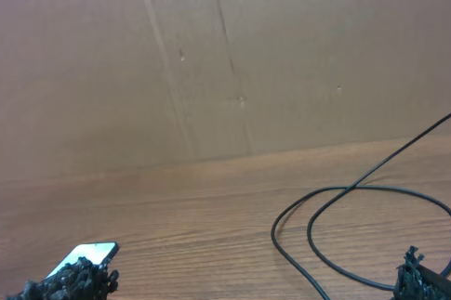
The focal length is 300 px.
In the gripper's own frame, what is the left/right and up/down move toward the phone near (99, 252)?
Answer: 22.2 cm to the left, 22.1 cm down.
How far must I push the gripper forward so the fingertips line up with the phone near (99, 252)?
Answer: About 26.8 cm.
